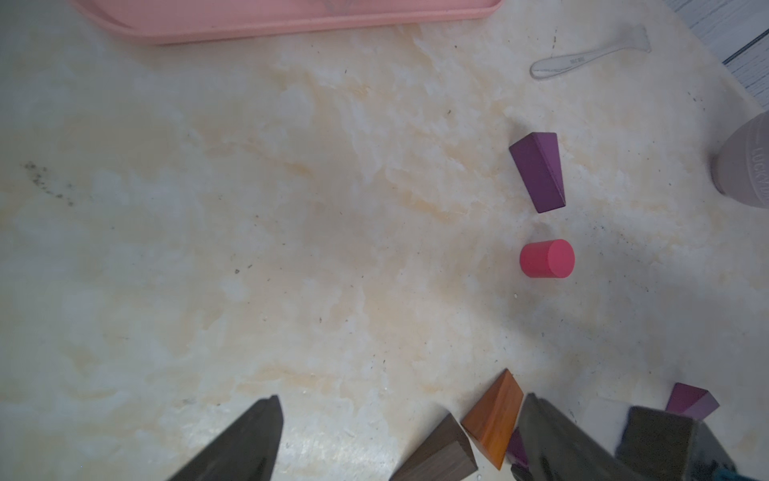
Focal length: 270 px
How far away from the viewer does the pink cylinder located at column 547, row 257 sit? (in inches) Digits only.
8.4
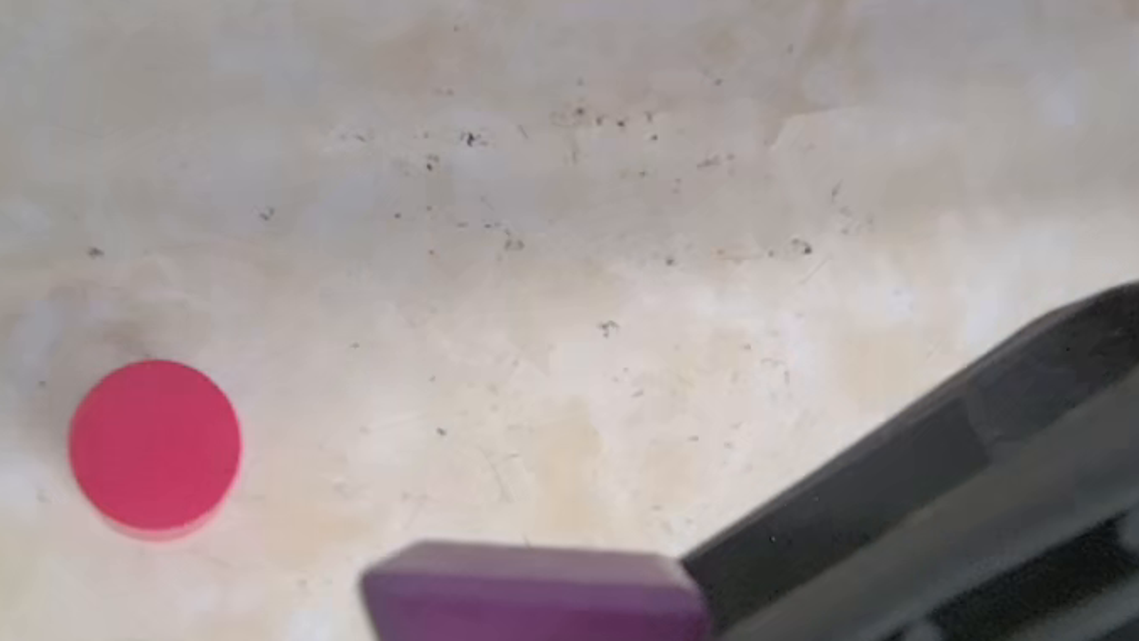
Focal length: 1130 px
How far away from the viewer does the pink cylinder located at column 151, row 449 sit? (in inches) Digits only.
8.1
